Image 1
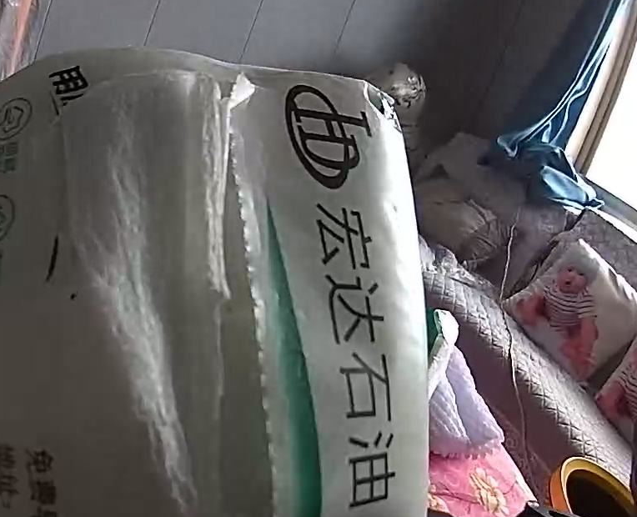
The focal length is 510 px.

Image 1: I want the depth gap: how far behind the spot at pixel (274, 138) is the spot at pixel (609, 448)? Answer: 93.9 centimeters
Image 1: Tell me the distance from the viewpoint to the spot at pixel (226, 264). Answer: 8.2 centimeters
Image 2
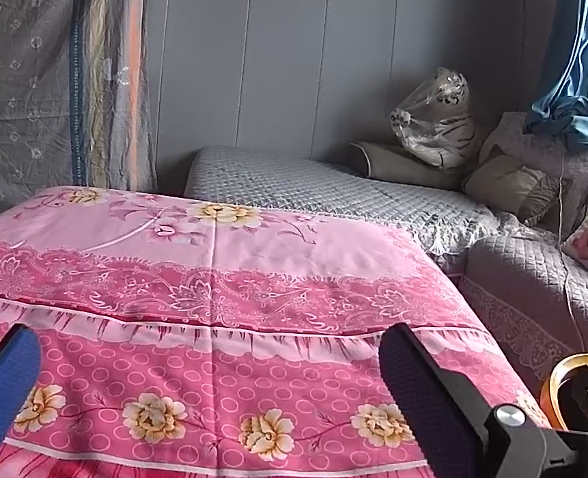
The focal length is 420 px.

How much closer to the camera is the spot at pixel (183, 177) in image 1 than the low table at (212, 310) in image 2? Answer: 35.5 centimeters
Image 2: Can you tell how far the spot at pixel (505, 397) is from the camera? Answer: 34.2 centimeters
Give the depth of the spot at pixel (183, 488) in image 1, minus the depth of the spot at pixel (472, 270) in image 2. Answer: -124.1 centimeters
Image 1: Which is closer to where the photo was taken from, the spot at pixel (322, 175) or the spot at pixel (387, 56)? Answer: the spot at pixel (322, 175)
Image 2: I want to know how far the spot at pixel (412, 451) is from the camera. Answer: 27.7 centimeters
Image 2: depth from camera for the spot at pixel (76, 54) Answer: 127.9 centimeters
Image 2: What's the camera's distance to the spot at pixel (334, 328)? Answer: 45.0 centimeters
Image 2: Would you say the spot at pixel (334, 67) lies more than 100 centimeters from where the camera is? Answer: yes
